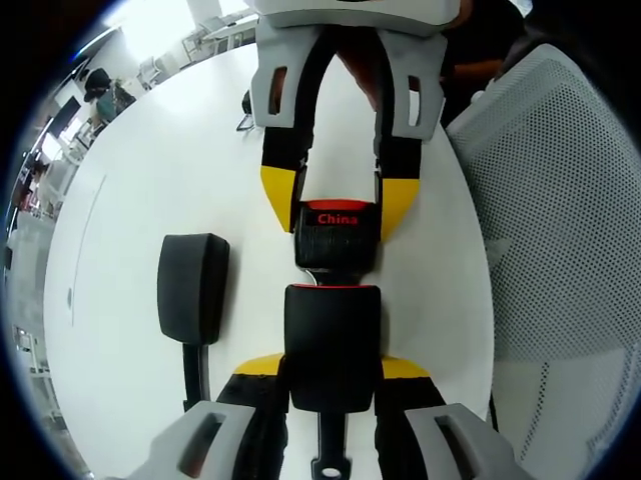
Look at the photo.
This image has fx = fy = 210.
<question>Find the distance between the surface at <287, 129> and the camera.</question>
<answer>Around 0.094 m.</answer>
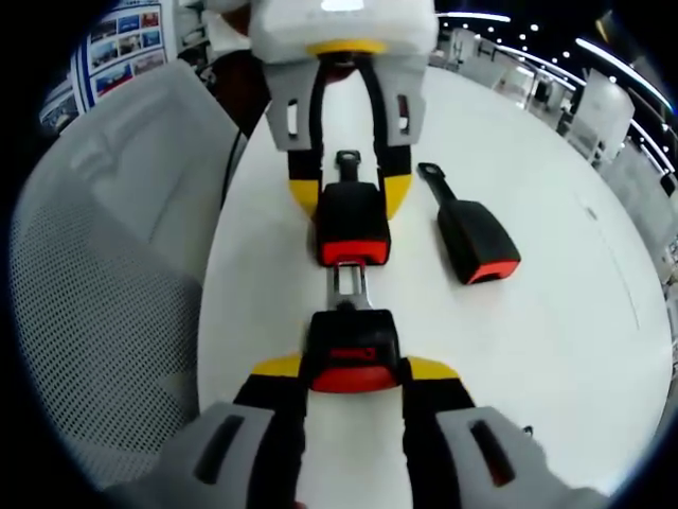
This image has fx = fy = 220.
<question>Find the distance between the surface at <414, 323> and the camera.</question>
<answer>Around 0.139 m.</answer>
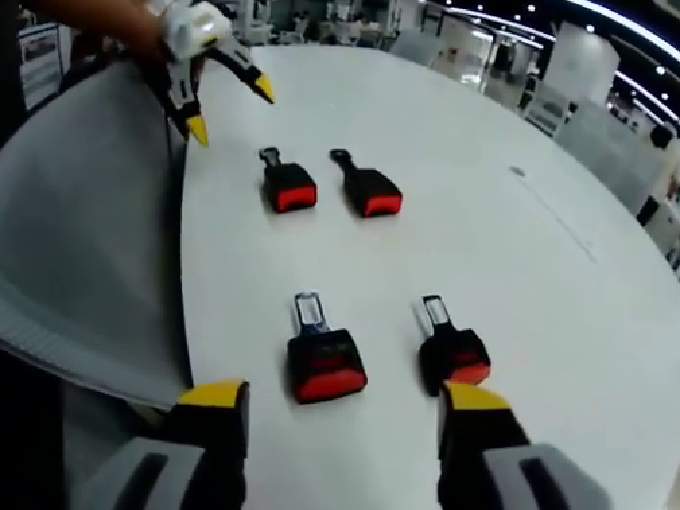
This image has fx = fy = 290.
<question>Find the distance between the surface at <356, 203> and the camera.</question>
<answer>Around 0.324 m.</answer>
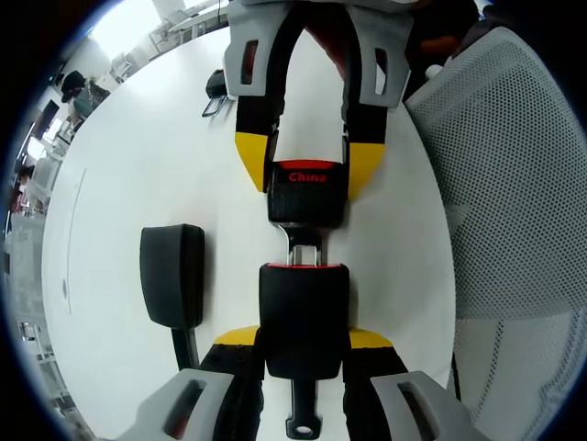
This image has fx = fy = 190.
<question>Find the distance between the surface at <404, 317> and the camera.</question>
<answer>Around 0.120 m.</answer>
